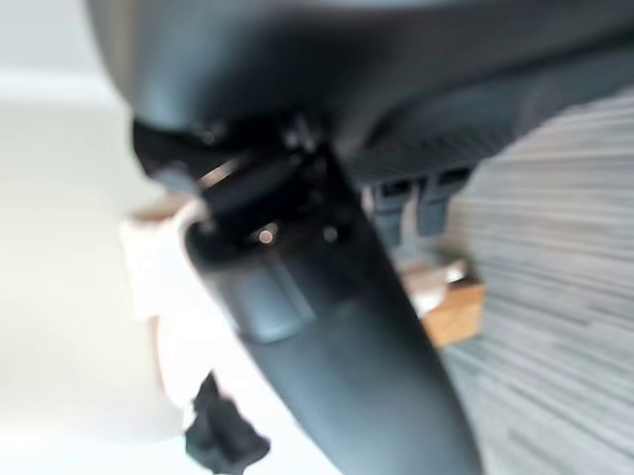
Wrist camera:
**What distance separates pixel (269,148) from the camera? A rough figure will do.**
64 millimeters

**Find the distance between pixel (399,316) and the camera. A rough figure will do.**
61 millimeters

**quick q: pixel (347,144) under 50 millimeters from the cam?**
no

